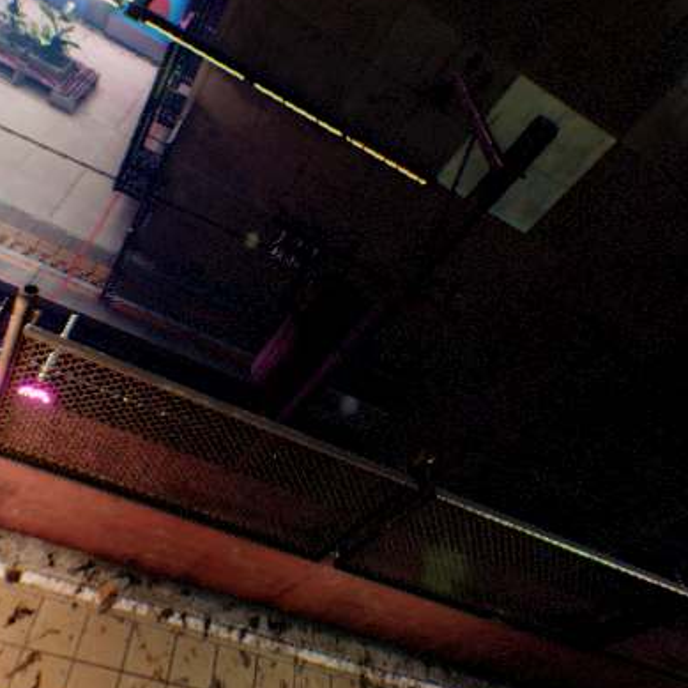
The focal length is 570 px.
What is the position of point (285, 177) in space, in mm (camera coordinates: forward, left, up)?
(14164, 1565, 4294)

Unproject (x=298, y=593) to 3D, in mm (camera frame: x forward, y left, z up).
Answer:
(4720, 407, -2010)

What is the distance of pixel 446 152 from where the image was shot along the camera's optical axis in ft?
45.3

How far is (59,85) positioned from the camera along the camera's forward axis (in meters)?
17.3

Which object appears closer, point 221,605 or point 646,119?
point 221,605

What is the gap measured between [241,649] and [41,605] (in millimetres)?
1578

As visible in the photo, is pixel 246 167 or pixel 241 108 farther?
pixel 246 167

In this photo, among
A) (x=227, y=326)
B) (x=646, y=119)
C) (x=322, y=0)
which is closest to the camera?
(x=322, y=0)

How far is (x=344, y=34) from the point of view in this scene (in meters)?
11.9

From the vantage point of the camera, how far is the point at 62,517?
3955 mm

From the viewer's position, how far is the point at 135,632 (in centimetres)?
422

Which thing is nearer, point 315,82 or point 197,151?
point 315,82

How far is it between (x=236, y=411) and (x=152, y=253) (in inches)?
548

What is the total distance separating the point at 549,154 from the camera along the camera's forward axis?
45.6 feet

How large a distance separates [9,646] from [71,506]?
0.96 metres

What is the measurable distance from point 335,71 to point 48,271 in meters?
8.40

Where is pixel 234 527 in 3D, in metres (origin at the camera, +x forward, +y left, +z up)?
(3.95, 0.79, -1.26)

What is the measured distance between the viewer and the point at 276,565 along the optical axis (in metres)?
4.39

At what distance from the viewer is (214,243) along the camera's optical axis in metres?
15.5

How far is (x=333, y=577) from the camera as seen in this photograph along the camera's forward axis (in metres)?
4.51

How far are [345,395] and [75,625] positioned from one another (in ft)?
42.3

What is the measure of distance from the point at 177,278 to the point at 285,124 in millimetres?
5423

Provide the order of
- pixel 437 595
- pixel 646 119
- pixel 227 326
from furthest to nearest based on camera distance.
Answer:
1. pixel 227 326
2. pixel 646 119
3. pixel 437 595
